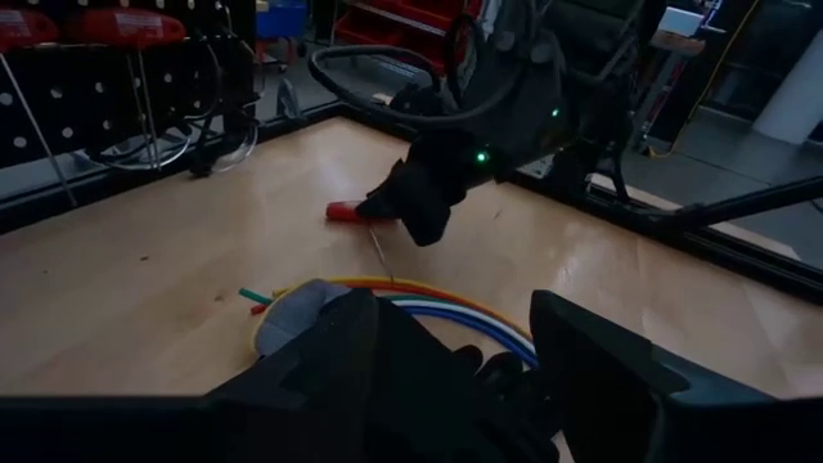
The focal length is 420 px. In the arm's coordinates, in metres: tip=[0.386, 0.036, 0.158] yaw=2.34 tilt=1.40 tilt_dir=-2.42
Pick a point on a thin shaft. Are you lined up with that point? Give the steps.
Thin shaft: at (53, 160)
Going straight down, the gripper lands: below the image
Gap right in the image ≈ -0.277 m
Gap up in the image ≈ 0.225 m
Image right, in the arm's axes = (cos(yaw), sin(yaw)) = (cos(2.34), sin(2.34)) = (-0.696, 0.718)
Image up, in the arm's axes = (-sin(yaw), cos(yaw)) = (-0.718, -0.696)
Move = gap right × image right + gap up × image up = -0.277 × (-0.696, 0.718) + 0.225 × (-0.718, -0.696) = (0.031, -0.355) m
Goal = tip + move = (0.386, 0.036) + (0.031, -0.355) = (0.417, -0.319) m
Length of the move = √(0.031² + (-0.355)²) = 0.356 m
Lined up (within 0.02 m)? 0.356 ≥ 0.02, so no
